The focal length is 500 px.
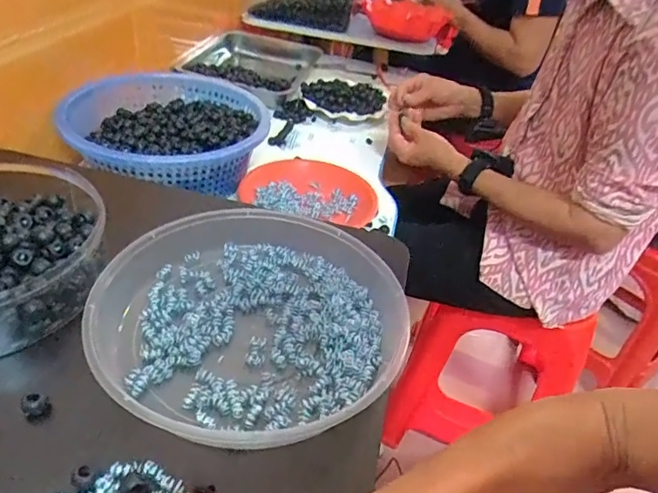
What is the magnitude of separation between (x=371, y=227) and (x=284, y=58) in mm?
685

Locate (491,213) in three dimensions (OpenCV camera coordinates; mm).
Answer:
(268, -54, 829)

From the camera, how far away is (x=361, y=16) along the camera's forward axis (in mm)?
1364

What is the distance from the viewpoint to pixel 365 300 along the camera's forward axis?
1.401ft

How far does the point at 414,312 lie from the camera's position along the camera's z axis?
1463 mm

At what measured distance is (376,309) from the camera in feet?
1.365

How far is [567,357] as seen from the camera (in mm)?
919

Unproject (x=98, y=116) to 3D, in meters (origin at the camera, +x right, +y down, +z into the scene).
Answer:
(-0.345, -0.195, 0.744)

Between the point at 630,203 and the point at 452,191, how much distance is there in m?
0.369

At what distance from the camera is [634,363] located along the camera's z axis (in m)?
1.275

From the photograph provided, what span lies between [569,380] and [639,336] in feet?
1.344

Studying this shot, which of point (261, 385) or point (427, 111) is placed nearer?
point (261, 385)

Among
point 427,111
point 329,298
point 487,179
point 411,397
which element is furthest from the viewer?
point 411,397

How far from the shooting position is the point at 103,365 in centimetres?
32.8

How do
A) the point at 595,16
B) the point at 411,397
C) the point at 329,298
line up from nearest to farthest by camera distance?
the point at 329,298, the point at 595,16, the point at 411,397

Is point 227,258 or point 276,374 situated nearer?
point 276,374

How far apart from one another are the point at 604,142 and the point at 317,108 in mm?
549

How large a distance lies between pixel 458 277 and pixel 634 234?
0.260 meters

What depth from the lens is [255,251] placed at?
468mm

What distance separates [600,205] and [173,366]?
0.558 metres

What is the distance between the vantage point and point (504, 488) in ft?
0.955

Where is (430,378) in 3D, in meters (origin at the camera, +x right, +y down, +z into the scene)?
(0.205, 0.266, 1.005)
